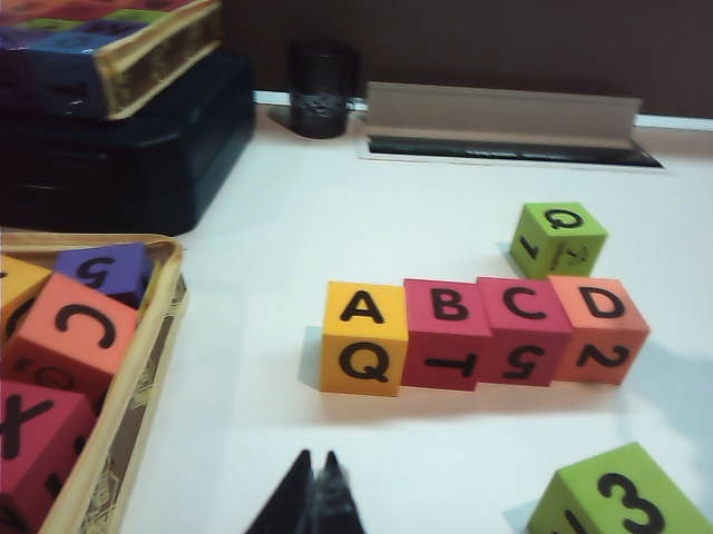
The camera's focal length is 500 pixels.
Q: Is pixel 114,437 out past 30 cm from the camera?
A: No.
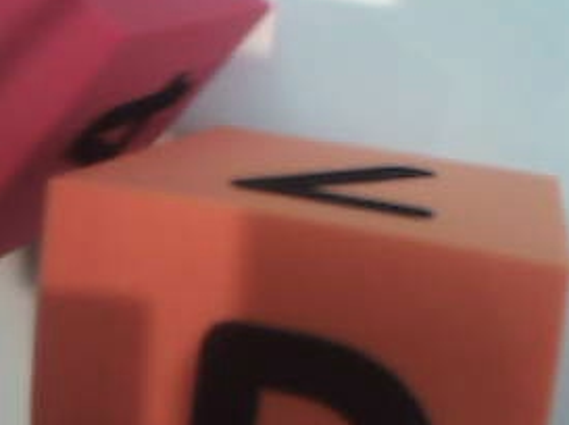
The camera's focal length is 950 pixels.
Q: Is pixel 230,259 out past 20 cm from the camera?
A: No.
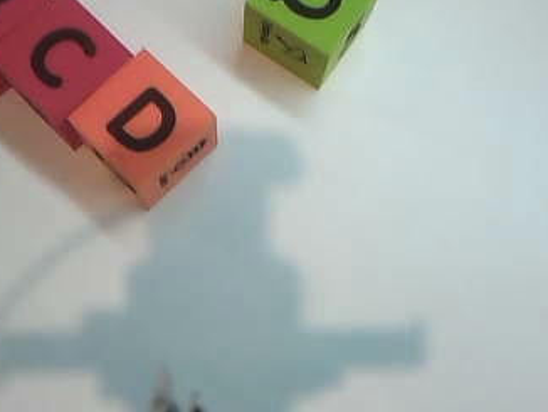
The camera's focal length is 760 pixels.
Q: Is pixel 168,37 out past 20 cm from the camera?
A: Yes.
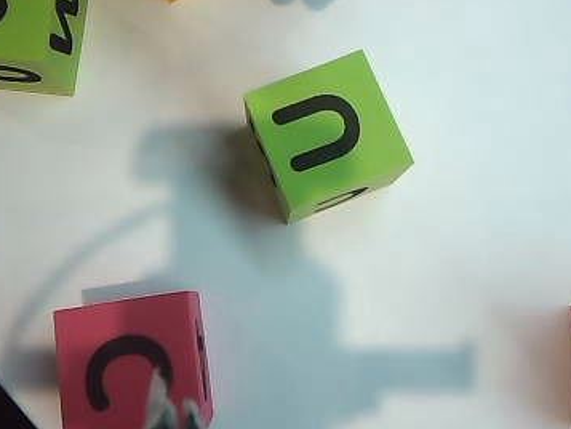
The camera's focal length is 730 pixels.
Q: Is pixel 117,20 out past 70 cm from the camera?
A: No.
